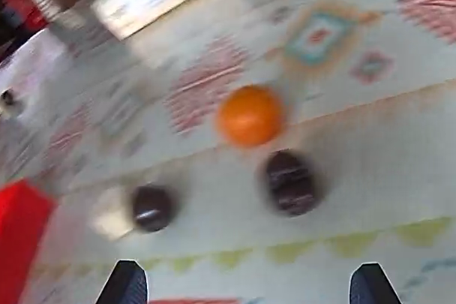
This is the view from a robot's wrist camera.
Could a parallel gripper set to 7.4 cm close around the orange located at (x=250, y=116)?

yes

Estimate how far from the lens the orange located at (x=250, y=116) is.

23.2 cm

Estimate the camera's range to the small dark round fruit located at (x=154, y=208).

24.2 cm

